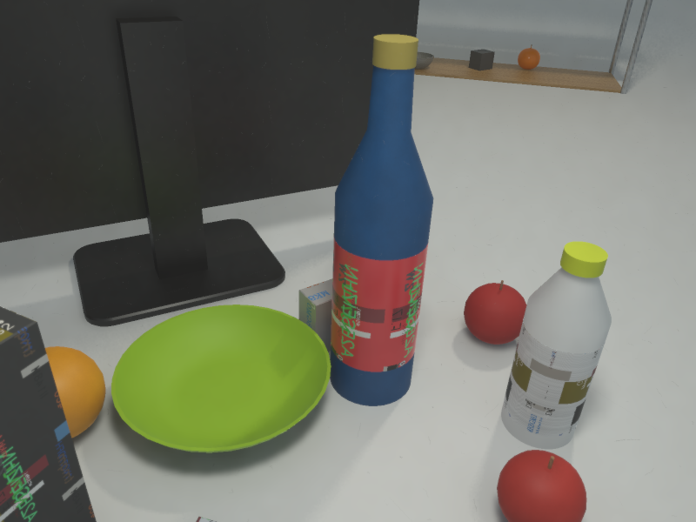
Query: How far back from the monitor at (x=177, y=131) is pixel (x=543, y=96) along the optical axis (inches)? Round it.
Result: around 33 in
Query: How far back from pixel (x=100, y=500) is pixel (x=501, y=394) along the optical axis (inches)? Round it.
Result: around 4 in
Query: How far back from the bottle at (x=380, y=239) is the bowl at (x=221, y=378) along the optical axis (inches)? Round it.
Result: around 4 in
Query: How far back from pixel (x=367, y=337) is pixel (x=184, y=331) along the optical axis (inches)? Round it.
Result: around 3 in
Query: How far back from pixel (x=123, y=204) is pixel (x=501, y=15) along the optical axis (inches)? Round it.
Result: around 75 in
